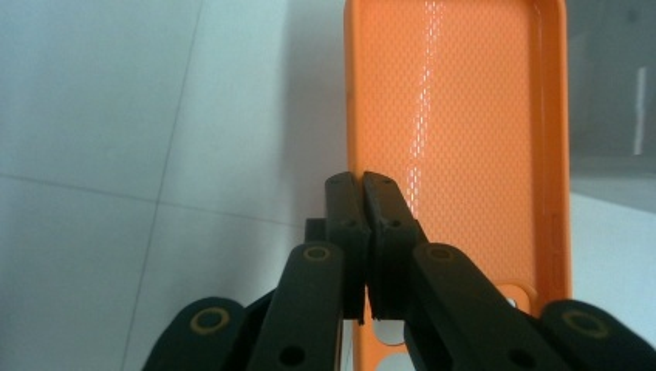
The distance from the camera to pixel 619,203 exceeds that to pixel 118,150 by 0.068m.
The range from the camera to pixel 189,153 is 0.135m.
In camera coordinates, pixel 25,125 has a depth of 0.119m.
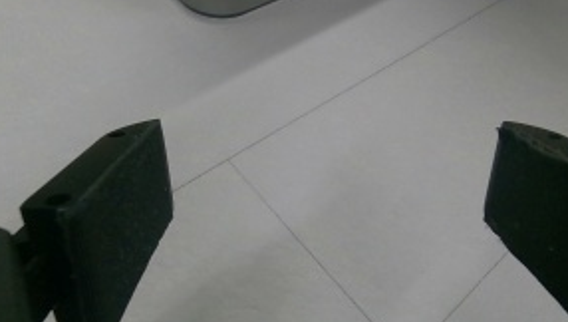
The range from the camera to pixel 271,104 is 0.183m.
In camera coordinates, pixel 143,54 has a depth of 0.190m.
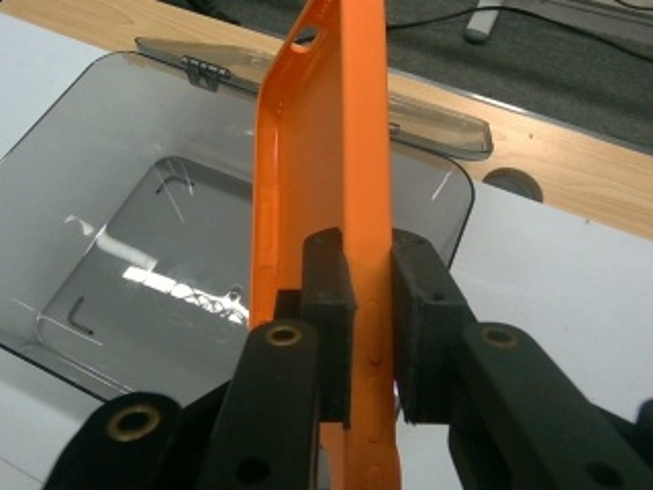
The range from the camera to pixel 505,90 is 1.275m.
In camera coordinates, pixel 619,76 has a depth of 1.306m.
